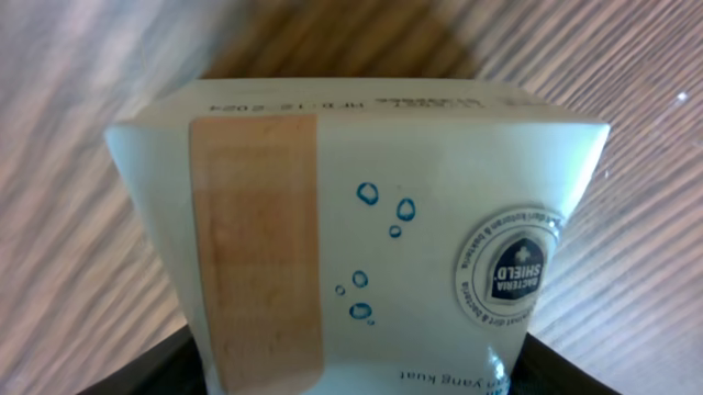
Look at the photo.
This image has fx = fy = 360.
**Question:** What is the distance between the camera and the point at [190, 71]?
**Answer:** 8.8 centimeters

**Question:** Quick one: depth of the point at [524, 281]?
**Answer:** 6.4 centimeters

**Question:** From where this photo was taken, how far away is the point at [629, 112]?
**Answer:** 10.4 centimeters

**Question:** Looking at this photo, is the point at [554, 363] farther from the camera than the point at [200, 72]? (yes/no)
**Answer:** no

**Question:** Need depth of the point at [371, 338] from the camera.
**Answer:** 6.8 centimeters

